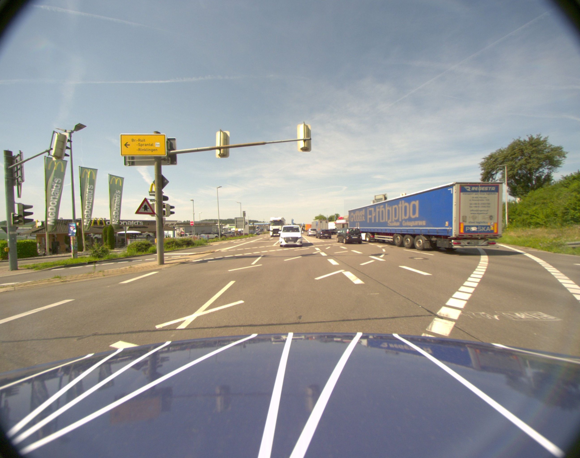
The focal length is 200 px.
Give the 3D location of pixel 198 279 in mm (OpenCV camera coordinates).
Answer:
(-3294, 1704, 7261)

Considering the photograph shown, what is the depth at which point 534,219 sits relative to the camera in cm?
2209

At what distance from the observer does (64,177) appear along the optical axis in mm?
19070

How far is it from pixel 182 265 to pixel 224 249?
7442 millimetres

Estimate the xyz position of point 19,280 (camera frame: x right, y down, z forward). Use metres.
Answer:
(-11.70, 2.14, 8.77)

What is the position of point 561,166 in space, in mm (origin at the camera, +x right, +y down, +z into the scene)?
(42947, -10265, 32354)

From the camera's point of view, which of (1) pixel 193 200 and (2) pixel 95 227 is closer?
(2) pixel 95 227

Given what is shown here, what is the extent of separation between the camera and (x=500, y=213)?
10.0 metres

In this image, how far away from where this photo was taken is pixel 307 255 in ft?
41.2

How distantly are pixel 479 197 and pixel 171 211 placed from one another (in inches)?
590

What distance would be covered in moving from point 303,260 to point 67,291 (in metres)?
8.83

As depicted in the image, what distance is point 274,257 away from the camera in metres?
12.1

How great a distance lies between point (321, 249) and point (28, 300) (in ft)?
45.5

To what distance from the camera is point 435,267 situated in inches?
331

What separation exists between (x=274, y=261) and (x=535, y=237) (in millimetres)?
22550

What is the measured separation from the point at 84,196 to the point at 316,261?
26.4 meters

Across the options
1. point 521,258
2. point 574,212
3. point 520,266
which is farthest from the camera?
point 574,212

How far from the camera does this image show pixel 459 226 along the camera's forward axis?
10.5m

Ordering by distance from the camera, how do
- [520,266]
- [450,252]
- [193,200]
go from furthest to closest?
[193,200] → [450,252] → [520,266]

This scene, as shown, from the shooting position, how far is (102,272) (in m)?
9.64

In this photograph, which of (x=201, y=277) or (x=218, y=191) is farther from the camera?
(x=218, y=191)

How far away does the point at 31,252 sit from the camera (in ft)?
58.8

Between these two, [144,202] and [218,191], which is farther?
[218,191]
